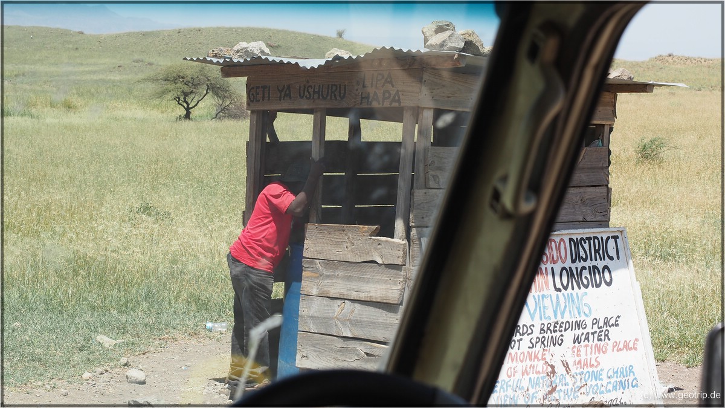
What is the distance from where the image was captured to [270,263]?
5156 millimetres

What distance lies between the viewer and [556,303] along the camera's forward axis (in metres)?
4.53

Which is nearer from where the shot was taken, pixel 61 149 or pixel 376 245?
pixel 376 245

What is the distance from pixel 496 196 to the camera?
105 cm

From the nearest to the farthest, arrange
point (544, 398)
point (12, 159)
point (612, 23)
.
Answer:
point (612, 23) < point (544, 398) < point (12, 159)

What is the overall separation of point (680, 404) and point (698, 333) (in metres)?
2.21

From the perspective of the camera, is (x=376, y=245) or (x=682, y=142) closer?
(x=376, y=245)

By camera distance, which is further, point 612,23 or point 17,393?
point 17,393

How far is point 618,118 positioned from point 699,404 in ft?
96.3

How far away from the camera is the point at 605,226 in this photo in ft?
18.2

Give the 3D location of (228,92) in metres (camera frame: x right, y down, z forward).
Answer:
(-6.84, -5.65, 33.16)

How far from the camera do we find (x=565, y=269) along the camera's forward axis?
466cm

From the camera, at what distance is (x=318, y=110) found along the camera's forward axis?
506 cm

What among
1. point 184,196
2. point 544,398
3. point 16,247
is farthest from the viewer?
point 184,196

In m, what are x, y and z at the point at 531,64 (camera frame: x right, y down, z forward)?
(0.26, -0.22, 1.01)

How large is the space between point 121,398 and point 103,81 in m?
36.3

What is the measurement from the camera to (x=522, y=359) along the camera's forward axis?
4359 mm

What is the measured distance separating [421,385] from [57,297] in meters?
7.39

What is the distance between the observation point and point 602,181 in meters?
5.48

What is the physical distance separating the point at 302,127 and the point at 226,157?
3.53 metres

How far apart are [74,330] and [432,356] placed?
613 cm

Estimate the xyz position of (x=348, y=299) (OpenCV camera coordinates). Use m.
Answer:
(-0.10, 0.69, 4.71)

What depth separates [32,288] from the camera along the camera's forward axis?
302 inches
